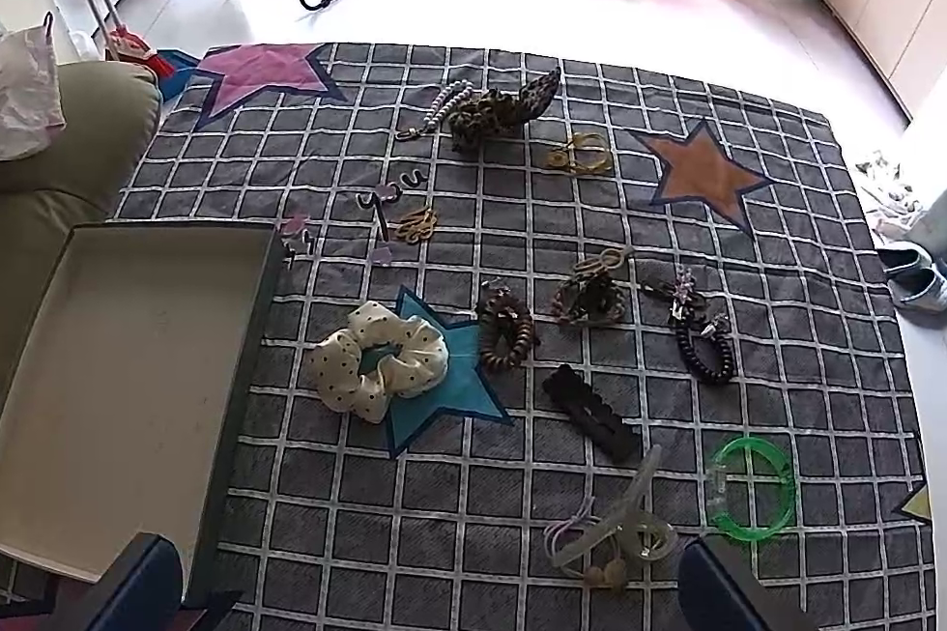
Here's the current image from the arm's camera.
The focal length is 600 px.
- How wide do my fingers need to spread to hold the white polka-dot scrunchie, in centimeters?
- about 6.4 cm
- i need the depth for the white polka-dot scrunchie
Report lengths in centimeters.
- about 41.2 cm
- length the white polka-dot scrunchie please
Report lengths in centimeters.
- about 9.6 cm
